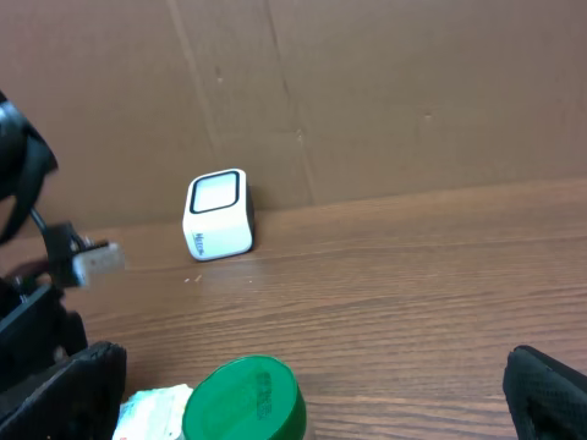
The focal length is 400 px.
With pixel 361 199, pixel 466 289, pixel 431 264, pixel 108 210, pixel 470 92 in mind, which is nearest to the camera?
pixel 466 289

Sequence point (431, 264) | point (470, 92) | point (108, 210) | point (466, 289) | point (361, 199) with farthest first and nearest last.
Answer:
point (108, 210)
point (361, 199)
point (470, 92)
point (431, 264)
point (466, 289)

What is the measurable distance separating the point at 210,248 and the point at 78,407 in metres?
0.474

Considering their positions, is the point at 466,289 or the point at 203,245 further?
the point at 203,245

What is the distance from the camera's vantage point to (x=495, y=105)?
1.700 feet

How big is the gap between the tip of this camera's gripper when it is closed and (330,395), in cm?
23.9

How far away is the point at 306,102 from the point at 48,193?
1.863ft

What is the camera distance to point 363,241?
1.672 ft

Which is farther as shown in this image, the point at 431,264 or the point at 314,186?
the point at 314,186

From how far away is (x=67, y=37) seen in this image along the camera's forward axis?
2.088ft

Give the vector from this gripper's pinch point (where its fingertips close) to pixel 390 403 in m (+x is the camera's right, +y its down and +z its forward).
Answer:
(0.067, 0.102, 0.194)

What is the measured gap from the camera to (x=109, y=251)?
0.324 m

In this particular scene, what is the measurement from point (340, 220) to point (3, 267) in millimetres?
608

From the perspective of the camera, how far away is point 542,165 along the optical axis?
537mm

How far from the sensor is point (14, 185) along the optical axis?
26.0 cm

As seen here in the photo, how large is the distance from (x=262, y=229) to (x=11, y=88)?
0.513 metres

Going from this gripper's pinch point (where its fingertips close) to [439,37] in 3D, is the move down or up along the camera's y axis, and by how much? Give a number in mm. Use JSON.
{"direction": "up", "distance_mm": 271}

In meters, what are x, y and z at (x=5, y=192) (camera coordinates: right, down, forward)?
(-0.181, -0.017, 0.259)

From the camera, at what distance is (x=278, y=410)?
0.693 ft

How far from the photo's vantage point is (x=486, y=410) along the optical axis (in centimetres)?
26.4

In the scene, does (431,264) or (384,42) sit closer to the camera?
(431,264)

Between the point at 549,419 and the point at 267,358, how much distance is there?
0.188 metres

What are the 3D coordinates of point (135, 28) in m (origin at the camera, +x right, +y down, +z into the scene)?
(-0.235, -0.285, 0.601)

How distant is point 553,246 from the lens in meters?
0.405

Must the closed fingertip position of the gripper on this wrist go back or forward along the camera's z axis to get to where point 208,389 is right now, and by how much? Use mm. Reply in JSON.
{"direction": "forward", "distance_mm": 141}

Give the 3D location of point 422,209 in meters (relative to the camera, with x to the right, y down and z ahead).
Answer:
(0.183, -0.015, 0.551)

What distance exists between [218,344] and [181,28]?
17.69 inches
